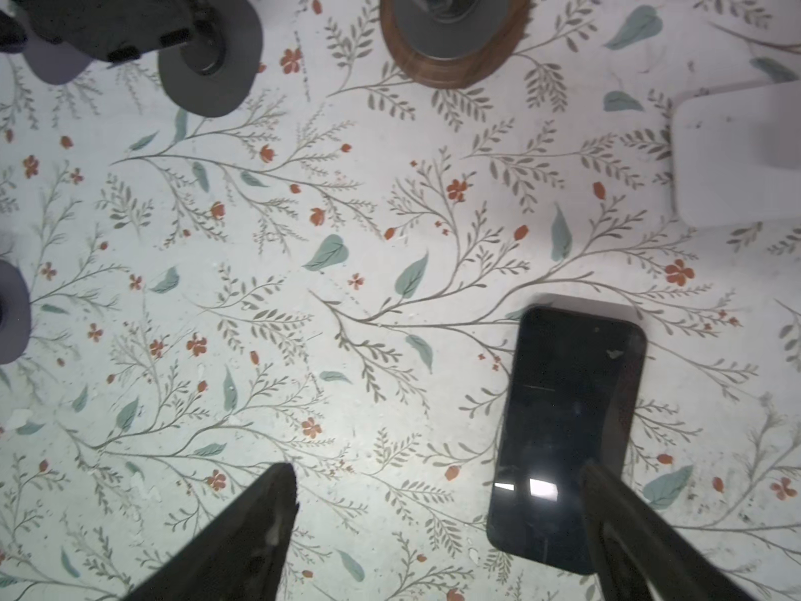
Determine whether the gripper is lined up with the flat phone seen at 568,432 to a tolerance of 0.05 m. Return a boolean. False
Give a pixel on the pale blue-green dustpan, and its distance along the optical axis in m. Pale blue-green dustpan not visible.
